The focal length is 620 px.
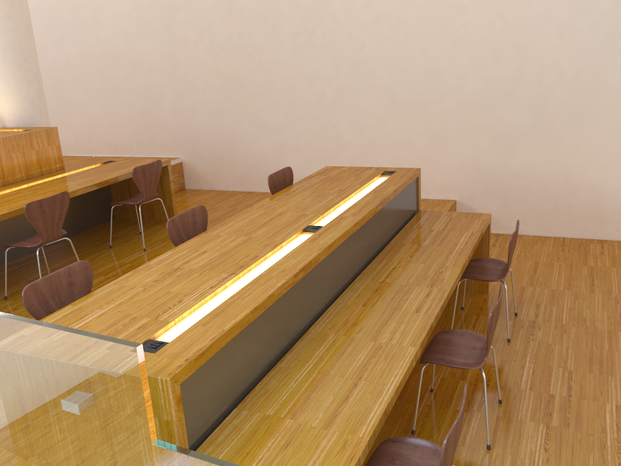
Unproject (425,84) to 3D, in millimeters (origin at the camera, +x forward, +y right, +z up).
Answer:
(5867, 1078, 1392)

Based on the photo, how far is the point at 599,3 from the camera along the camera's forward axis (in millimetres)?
5129

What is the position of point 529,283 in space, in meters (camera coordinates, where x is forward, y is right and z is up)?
(4.78, 1.67, -0.39)

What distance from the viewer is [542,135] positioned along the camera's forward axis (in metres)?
5.59

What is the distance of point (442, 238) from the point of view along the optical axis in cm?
402

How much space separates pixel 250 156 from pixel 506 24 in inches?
114

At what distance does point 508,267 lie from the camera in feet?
12.7

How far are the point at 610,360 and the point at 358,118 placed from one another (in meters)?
3.44

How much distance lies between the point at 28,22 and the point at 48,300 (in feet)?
13.3

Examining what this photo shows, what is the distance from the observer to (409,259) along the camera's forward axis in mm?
3695

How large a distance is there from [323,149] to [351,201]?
2.64 meters

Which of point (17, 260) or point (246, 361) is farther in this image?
point (17, 260)

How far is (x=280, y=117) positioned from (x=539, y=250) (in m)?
2.90

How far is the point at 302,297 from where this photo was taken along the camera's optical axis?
2826 millimetres

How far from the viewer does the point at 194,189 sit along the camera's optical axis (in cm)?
726

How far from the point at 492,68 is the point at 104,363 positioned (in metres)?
4.75

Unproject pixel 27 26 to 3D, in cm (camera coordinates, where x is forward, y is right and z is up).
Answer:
(564, -258, 188)

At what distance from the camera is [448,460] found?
6.50ft

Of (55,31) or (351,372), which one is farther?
(55,31)

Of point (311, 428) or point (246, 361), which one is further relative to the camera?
point (246, 361)

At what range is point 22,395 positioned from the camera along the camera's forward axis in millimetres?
2091

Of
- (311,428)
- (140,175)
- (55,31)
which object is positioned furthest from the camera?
(55,31)

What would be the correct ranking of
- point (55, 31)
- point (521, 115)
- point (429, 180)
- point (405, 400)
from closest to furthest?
point (405, 400)
point (521, 115)
point (429, 180)
point (55, 31)
